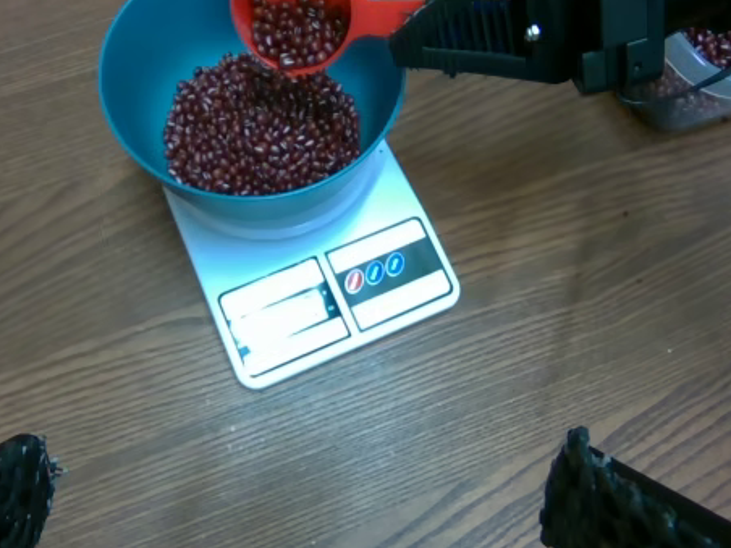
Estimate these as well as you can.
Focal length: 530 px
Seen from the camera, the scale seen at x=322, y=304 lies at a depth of 0.33 m.
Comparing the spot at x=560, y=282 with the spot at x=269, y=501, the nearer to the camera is the spot at x=269, y=501.
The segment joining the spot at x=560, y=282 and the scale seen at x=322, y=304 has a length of 0.16 m.
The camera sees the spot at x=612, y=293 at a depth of 0.37 m.
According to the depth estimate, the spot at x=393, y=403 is 0.33 m from the camera.
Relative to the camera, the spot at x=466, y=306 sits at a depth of 0.36 m.
